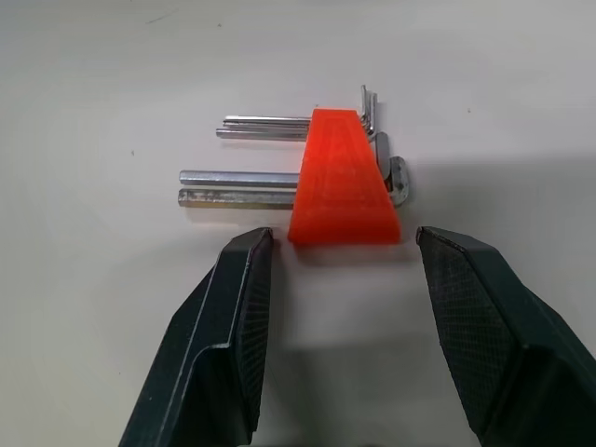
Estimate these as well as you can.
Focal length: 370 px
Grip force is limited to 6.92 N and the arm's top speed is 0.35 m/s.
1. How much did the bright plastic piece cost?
Can't tell from the photo.
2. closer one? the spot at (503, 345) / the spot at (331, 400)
spot at (503, 345)
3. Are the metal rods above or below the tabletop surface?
Above
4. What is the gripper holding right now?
Nothing, its jaws are open.
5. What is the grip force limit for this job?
The grip force limit is 6.92 N.
